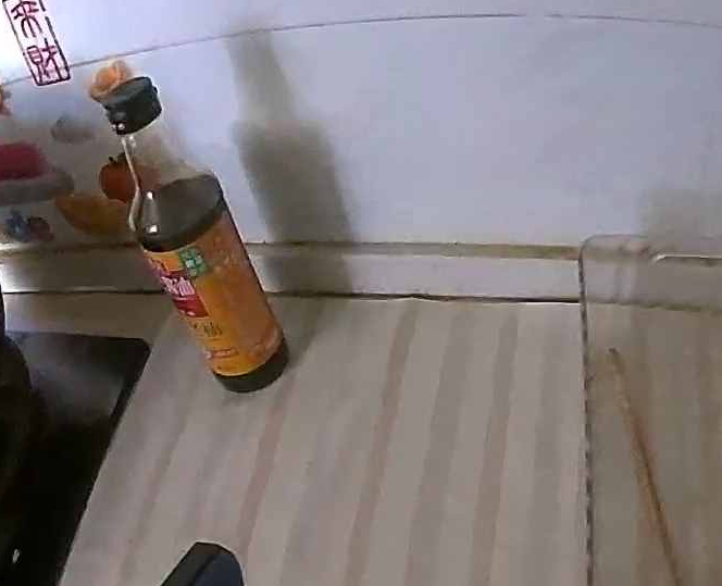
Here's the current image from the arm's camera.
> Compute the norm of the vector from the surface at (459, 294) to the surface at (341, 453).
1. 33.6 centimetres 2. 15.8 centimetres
2
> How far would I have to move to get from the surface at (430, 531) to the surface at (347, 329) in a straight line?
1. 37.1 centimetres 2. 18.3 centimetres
2
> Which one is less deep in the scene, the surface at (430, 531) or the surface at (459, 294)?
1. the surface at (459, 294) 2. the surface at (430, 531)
2
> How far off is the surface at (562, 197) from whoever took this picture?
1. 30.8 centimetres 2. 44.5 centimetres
2
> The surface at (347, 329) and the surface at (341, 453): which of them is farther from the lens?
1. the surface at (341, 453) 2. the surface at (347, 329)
2
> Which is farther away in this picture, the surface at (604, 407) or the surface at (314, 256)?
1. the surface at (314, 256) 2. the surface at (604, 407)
1
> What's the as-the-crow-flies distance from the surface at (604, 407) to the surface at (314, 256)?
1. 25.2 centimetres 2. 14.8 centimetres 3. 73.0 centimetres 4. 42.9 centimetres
1
